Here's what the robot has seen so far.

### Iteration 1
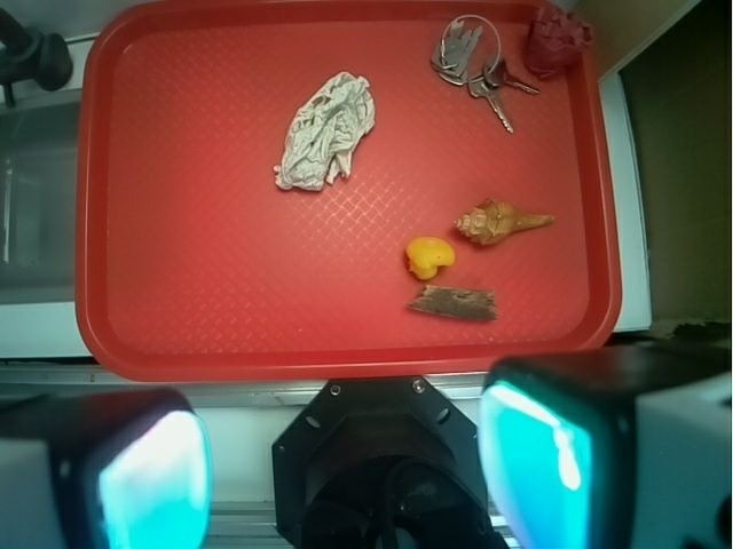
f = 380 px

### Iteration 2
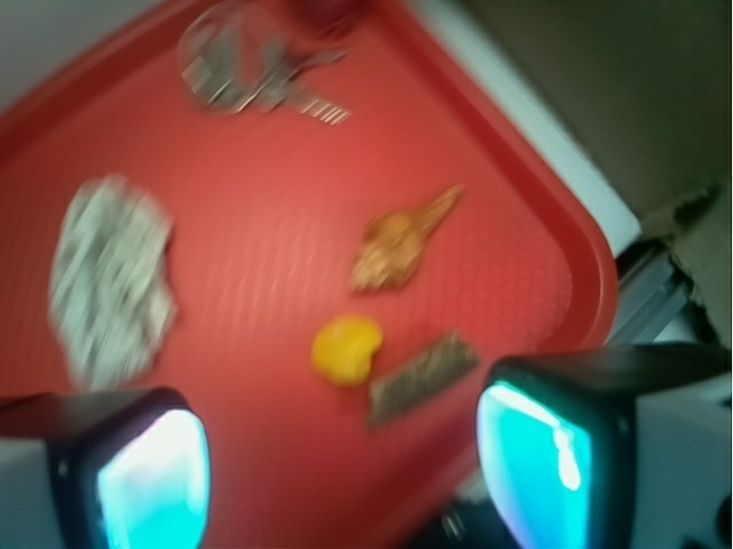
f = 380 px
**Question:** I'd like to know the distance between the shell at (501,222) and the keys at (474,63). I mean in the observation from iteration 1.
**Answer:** Close to 14.2 cm.

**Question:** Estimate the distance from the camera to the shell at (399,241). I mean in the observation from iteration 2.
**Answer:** About 18.0 cm from the camera.

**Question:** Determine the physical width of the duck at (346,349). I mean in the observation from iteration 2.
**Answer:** Somewhere near 2.8 cm.

